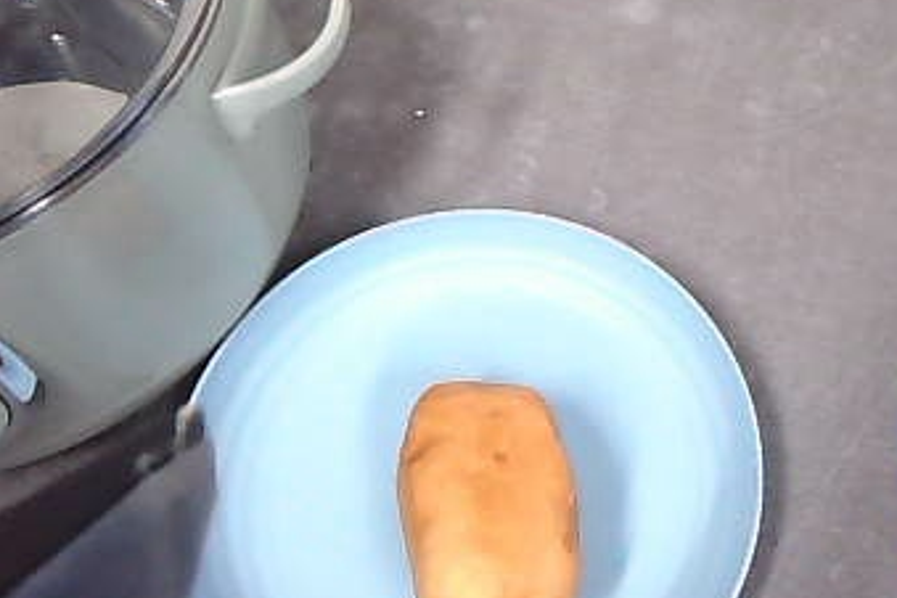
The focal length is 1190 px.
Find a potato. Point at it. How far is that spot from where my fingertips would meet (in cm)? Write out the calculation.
Where the fingertips would meet: pixel (565, 441), depth: about 13.4 cm
Potato: pixel (482, 464), depth: about 36.7 cm
Ahead = object depth - fingertip depth = 36.7 - 13.4 = 23.3 cm
Right of the fingertips: about -2.6 cm
Down from the fingertips: about 5.2 cm
Straight-line distance = sqrt(ahead^2 + right^2 + down^2) = sqrt(23.3^2 + (-2.6)^2 + 5.2^2) = 24.0 cm
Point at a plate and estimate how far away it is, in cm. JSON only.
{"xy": [496, 295], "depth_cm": 45.6}
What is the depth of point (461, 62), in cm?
53.1
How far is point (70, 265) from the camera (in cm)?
35.8
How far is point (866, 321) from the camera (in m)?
0.46
